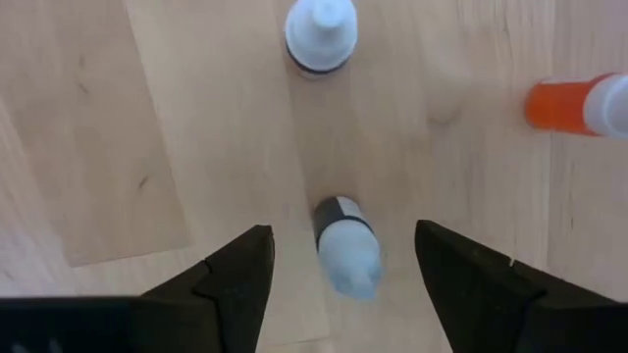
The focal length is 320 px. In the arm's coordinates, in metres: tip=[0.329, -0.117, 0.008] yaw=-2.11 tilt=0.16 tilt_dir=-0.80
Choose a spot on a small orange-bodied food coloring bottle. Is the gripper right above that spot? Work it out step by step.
Small orange-bodied food coloring bottle: pixel (579, 107)
Spot straight below the gripper: (347, 232)
Error right in the picture: about 0.065 m
Error up in the picture: about 0.042 m
Picture right, in the arm's axes = (cos(yaw), sin(yaw)) = (cos(-2.11), sin(-2.11)) = (-0.513, -0.858)
Picture up, in the arm's axes = (-sin(yaw), cos(yaw)) = (0.858, -0.513)
Move = error right * picture right + error up * picture up = 0.065 * (-0.513, -0.858) + 0.042 * (0.858, -0.513) = (0.003, -0.077) m
New position = tip + move = (0.329, -0.117) + (0.003, -0.077) = (0.332, -0.194) m
Length of the move = sqrt(0.003^2 + (-0.077)^2) = 0.077 m
Lined up (within 0.02 m)? 0.077 >= 0.02, so no
